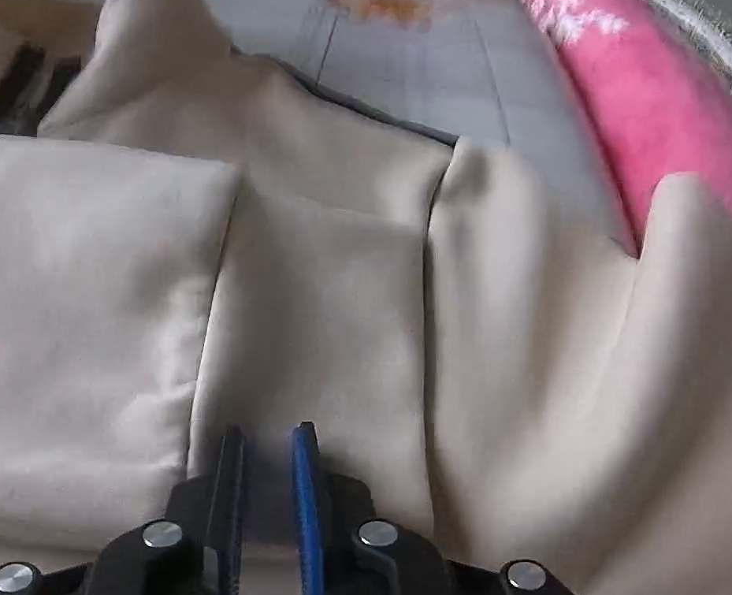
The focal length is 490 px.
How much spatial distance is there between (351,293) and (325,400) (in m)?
0.03

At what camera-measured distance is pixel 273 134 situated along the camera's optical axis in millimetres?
199

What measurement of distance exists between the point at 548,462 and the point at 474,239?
3.18 inches

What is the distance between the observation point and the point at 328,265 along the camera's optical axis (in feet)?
0.49

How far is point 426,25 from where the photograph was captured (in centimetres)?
30.7

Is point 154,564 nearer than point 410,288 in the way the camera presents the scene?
Yes

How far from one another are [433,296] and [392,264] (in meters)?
0.02

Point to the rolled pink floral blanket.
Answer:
(704,136)

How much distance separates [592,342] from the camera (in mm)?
148

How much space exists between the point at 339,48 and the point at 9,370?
0.830 ft

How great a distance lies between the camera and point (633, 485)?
0.377 ft

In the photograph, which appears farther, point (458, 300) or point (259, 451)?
point (458, 300)

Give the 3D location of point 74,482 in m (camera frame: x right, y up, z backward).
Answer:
(-0.069, -0.045, -0.097)

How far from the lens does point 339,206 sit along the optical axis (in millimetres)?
182

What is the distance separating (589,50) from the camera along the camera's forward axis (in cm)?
33.6

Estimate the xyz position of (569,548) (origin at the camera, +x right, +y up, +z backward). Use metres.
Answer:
(0.060, -0.067, -0.114)

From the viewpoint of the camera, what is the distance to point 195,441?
0.360 ft

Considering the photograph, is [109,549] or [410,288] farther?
[410,288]
